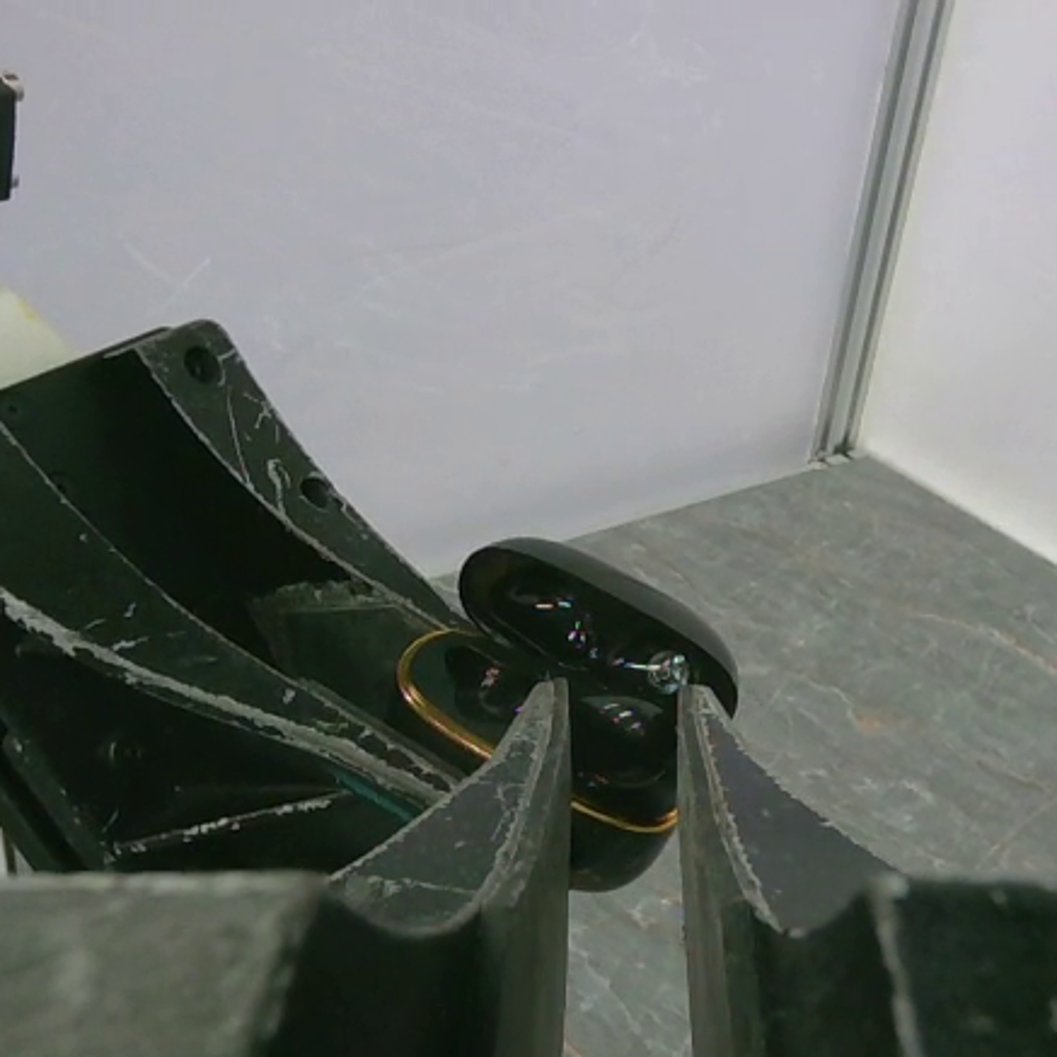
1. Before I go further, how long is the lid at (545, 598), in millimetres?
Roughly 53 mm.
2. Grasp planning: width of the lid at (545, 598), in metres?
0.019 m
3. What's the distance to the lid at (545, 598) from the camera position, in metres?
About 0.165 m.
